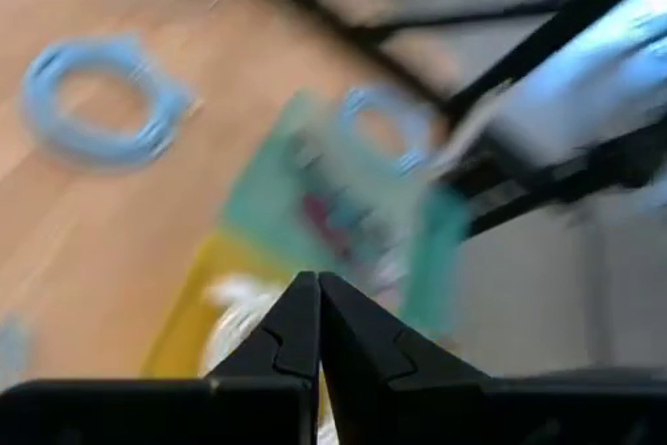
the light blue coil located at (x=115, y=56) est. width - 16.0cm.
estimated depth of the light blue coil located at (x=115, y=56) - 46.9cm.
